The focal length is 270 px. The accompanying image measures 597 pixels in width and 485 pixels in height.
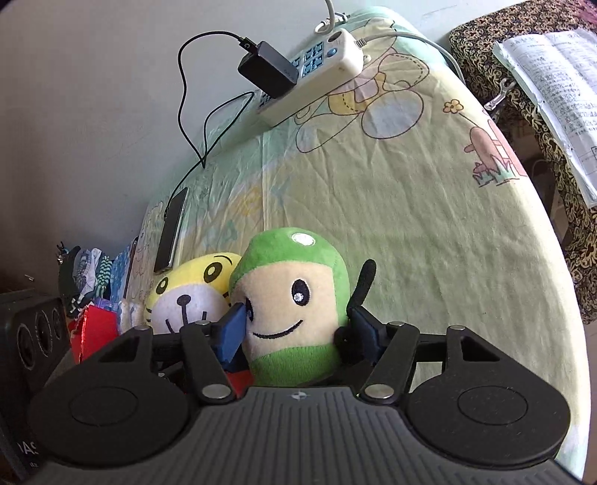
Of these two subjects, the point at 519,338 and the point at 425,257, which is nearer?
the point at 519,338

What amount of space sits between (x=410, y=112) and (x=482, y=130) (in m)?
0.070

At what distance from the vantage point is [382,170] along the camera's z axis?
8.42 inches

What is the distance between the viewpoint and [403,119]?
0.704 ft

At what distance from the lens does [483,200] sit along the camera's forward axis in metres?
0.149

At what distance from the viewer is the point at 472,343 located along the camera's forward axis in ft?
0.239

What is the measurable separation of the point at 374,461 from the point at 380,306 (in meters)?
0.146

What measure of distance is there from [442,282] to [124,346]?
6.45 inches

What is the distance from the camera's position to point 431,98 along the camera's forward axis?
7.89 inches

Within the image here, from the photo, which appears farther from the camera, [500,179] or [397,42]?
[397,42]

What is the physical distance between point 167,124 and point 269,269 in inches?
22.20

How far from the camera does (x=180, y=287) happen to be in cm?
21.2

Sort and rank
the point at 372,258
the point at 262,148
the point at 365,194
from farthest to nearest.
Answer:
the point at 262,148 > the point at 365,194 > the point at 372,258

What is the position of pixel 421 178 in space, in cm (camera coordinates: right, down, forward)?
(8.8, -4.7, 18.7)

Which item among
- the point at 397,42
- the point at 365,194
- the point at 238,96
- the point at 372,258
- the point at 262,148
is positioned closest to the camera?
the point at 372,258

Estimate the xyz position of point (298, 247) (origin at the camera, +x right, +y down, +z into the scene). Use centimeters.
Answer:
(-0.1, 0.2, 14.0)

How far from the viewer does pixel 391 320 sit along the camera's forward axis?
0.167m

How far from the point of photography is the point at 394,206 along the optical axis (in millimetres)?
195

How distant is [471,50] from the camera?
0.317 meters

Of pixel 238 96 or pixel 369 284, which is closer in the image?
pixel 369 284

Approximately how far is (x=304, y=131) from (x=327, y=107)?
1.56 inches

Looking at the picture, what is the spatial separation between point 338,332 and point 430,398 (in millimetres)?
76

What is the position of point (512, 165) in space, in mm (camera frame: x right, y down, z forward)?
(143, -52, 144)
